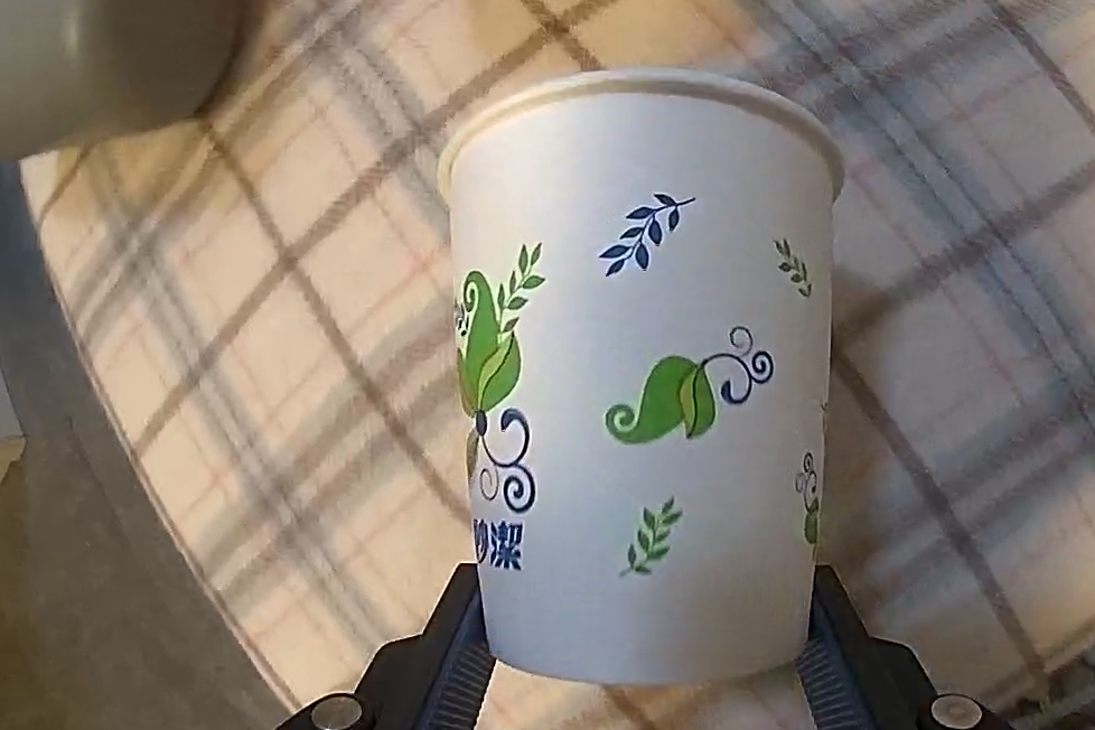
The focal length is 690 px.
To pick up the white paper cup at (638, 380), how wide is it across? No need to be exact. 54 mm
Please identify which of the white paper cup at (638, 380) and the plaid table at (1003, 111) is nearest the camera. the white paper cup
Distance of the white paper cup at (638, 380) relative to the plaid table at (1003, 111)? No need to be exact. 123 mm
